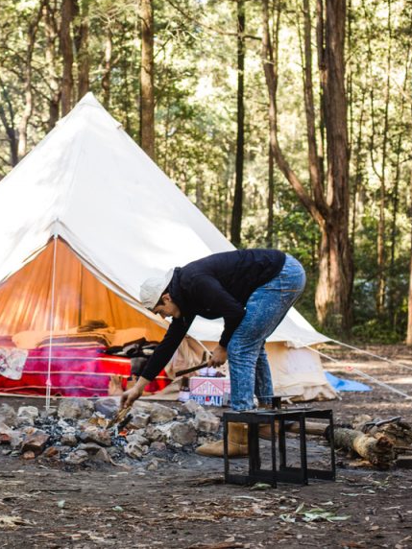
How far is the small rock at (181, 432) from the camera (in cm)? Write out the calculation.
Opposite edges: (163, 434), (198, 434)
True size ≈ 20.2 cm
Size in the image = 198 - 163 = 35 px
Focal length ≈ 910 px
Distance = focal length * true size / size in the image = 910 * 20.2 / 35 = 525.2 cm
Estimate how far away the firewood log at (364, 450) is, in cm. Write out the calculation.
Opposite edges: (333, 442), (395, 454)
True size ≈ 32.4 cm
Size in the image = sqrt((395 - 333)^2 + (454 - 442)^2) = 63 px
Distance = focal length * true size / size in the image = 910 * 32.4 / 63 = 468.0 cm
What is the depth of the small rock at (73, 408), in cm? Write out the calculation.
Opposite edges: (57, 407), (94, 409)
True size ≈ 24.2 cm
Size in the image = sqrt((94 - 57)^2 + (409 - 407)^2) = 37 px
Distance = focal length * true size / size in the image = 910 * 24.2 / 37 = 595.2 cm
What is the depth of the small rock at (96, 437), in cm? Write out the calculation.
Opposite edges: (80, 434), (112, 440)
True size ≈ 18.0 cm
Size in the image = sqrt((112 - 80)^2 + (440 - 434)^2) = 33 px
Distance = focal length * true size / size in the image = 910 * 18.0 / 33 = 496.4 cm
